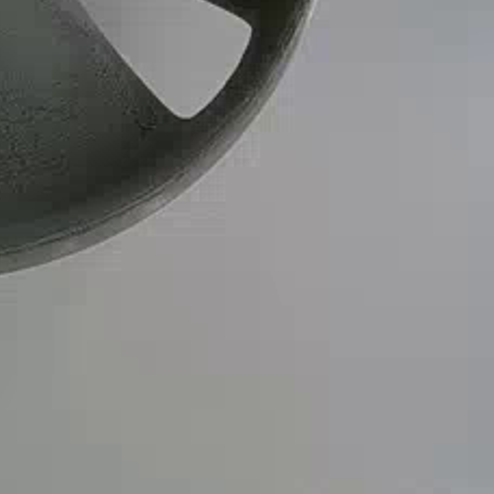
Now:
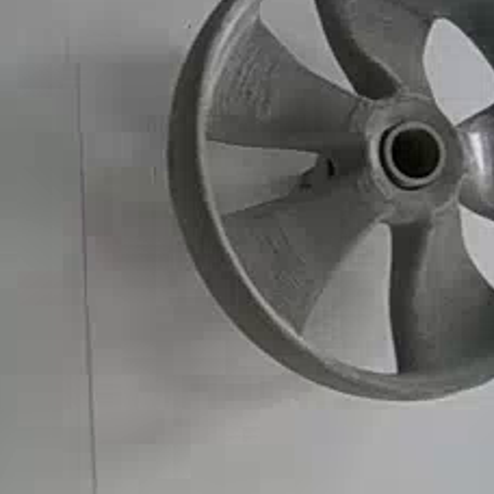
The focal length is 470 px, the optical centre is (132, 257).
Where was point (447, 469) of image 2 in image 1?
[118, 420]
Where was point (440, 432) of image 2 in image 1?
[115, 370]
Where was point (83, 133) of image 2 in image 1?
out of view
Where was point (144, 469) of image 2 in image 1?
out of view
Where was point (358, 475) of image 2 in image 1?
out of view
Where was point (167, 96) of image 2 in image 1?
out of view
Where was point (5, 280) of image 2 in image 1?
out of view
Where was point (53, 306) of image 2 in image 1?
out of view
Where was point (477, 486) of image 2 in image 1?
[160, 446]
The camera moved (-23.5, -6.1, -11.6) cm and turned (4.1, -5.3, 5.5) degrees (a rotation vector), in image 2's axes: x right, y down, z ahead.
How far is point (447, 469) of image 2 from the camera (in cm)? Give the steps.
Match in image 1: (118, 420)
Lens distortion: too large to triangulate
Estimated depth ~ 38.5 cm
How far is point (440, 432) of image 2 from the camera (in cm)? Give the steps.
Match in image 1: (115, 370)
Lens distortion: too large to triangulate
Estimated depth ~ 38.7 cm
